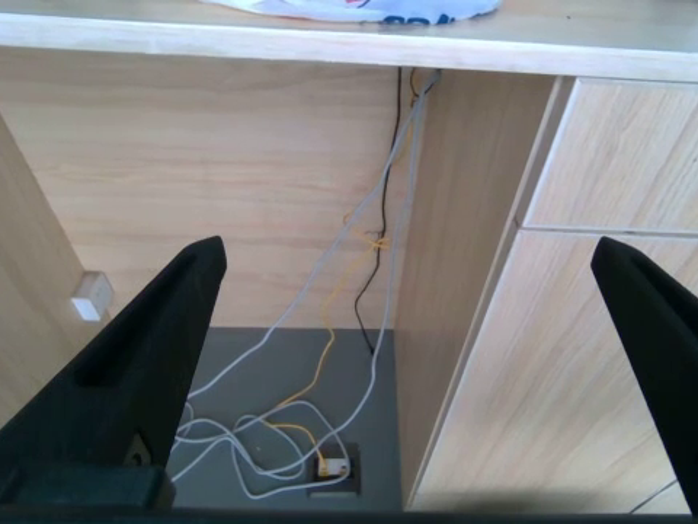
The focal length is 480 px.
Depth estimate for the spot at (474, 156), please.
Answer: 46.8 cm
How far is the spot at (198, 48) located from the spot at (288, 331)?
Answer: 89.5 cm
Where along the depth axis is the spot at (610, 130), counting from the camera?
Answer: 28.9 cm
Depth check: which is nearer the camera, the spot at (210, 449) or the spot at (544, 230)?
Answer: the spot at (544, 230)
